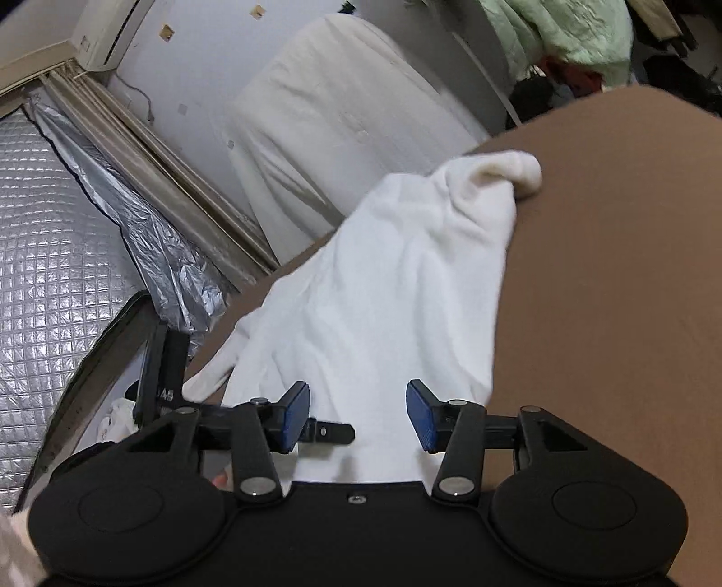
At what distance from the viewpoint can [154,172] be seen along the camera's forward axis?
1302 mm

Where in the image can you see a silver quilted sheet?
(59, 294)

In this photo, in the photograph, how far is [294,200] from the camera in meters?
1.118

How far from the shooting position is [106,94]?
3.829 feet

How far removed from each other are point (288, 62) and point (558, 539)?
121.2 cm

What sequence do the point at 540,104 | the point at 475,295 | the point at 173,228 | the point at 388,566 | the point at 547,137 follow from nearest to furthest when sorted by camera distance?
1. the point at 388,566
2. the point at 475,295
3. the point at 547,137
4. the point at 540,104
5. the point at 173,228

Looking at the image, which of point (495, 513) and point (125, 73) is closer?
point (495, 513)

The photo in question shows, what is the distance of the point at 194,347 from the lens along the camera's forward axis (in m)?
1.398

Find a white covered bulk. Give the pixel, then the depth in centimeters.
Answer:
[342, 113], 91.2 centimeters

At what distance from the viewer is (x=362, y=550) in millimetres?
43

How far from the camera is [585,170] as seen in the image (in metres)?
0.301

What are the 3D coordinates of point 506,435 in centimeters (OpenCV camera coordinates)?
(4.4, 3.5, 8.7)

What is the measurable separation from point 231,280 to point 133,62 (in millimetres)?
1354

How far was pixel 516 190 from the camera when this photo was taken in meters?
0.353

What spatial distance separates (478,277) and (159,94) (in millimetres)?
1766

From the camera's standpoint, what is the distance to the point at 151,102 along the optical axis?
1261mm

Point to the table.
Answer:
(608, 294)

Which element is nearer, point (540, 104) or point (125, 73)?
point (540, 104)

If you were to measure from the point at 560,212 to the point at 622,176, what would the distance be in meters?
0.088

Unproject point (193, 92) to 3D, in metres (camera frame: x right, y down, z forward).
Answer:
(-0.738, -1.016, 1.196)
